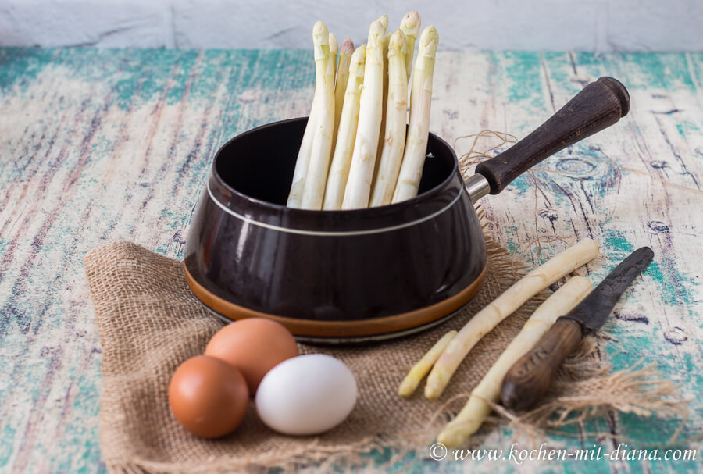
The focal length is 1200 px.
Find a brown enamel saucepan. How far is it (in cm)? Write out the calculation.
Location: (359, 243)
Edges: (187, 280), (628, 108)
Size in pixels = √((628 − 187)² + (280 − 108)²) = 473 px
Physical size ≈ 28.1 cm
Depth = focal length × physical size ÷ size in pixels = 1200 × 28.1 ÷ 473 = 71.3 cm
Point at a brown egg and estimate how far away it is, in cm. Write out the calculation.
Location: (253, 347)
Edges: (205, 347), (297, 347)
Size in pixels = 297 − 205 = 92 px
Physical size ≈ 5.1 cm
Depth = focal length × physical size ÷ size in pixels = 1200 × 5.1 ÷ 92 = 66.5 cm
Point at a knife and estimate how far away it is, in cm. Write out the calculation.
Location: (568, 336)
Edges: (504, 404), (649, 248)
Size in pixels = √((649 − 504)² + (404 − 248)²) = 213 px
Physical size ≈ 12.3 cm
Depth = focal length × physical size ÷ size in pixels = 1200 × 12.3 ÷ 213 = 69.3 cm
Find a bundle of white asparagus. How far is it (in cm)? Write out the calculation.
Location: (365, 119)
Edges: (336, 208), (408, 13)
Size in pixels = √((408 − 336)² + (208 − 13)²) = 208 px
Physical size ≈ 13.5 cm
Depth = focal length × physical size ÷ size in pixels = 1200 × 13.5 ÷ 208 = 77.9 cm
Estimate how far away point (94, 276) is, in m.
0.794
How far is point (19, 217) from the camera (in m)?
0.941
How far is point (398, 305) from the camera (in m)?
0.705
